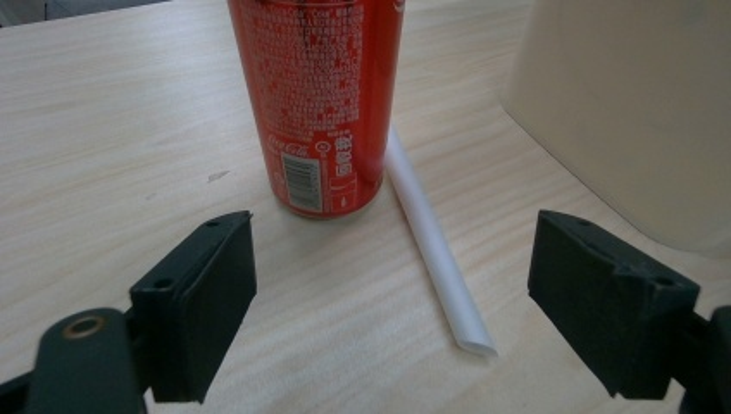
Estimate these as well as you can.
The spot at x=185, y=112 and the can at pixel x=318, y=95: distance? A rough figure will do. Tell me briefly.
That's roughly 5 inches.

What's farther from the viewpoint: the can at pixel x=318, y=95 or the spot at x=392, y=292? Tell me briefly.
The spot at x=392, y=292, I'd say.

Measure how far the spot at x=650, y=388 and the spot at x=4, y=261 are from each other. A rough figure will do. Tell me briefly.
It comes to 9 inches.

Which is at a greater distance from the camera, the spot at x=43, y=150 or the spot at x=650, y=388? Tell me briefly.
That's the spot at x=43, y=150.

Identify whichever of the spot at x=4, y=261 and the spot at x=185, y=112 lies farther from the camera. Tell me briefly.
That would be the spot at x=185, y=112.

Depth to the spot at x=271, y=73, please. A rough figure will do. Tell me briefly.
5 inches from the camera.

